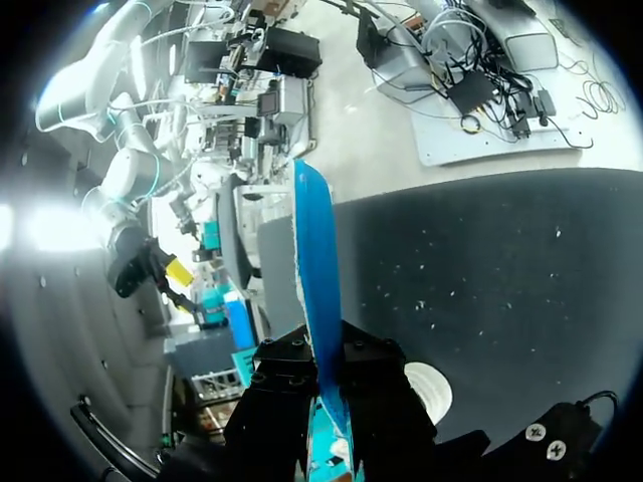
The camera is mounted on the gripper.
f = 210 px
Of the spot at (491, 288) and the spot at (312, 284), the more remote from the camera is the spot at (491, 288).
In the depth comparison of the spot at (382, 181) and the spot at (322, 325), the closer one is the spot at (322, 325).
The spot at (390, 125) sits 98.5 cm from the camera.
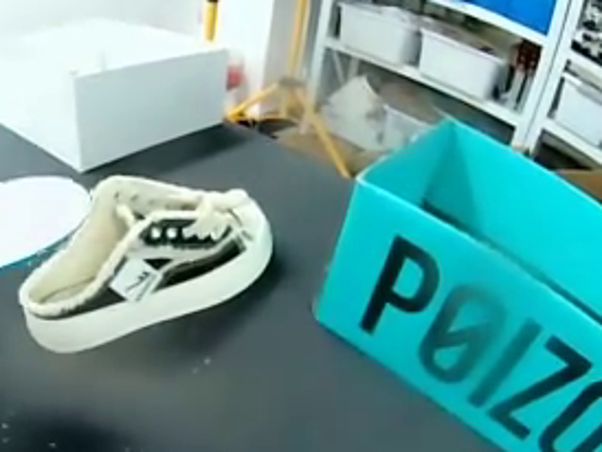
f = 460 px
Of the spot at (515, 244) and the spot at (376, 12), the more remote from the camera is the spot at (376, 12).
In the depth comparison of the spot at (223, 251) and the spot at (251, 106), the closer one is the spot at (223, 251).
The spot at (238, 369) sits 37.3 cm from the camera.
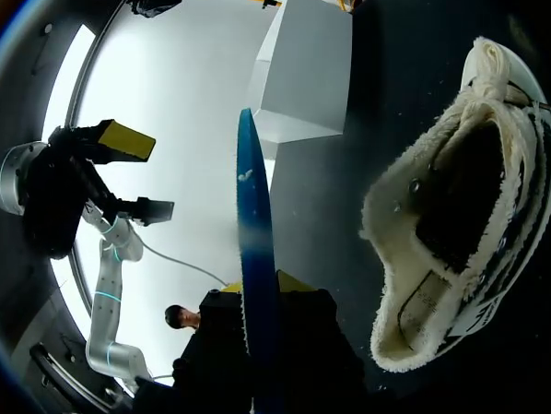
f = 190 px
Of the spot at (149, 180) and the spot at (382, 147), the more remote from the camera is the spot at (149, 180).
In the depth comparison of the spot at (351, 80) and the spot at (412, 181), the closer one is the spot at (412, 181).
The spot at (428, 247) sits 6.9 cm from the camera.
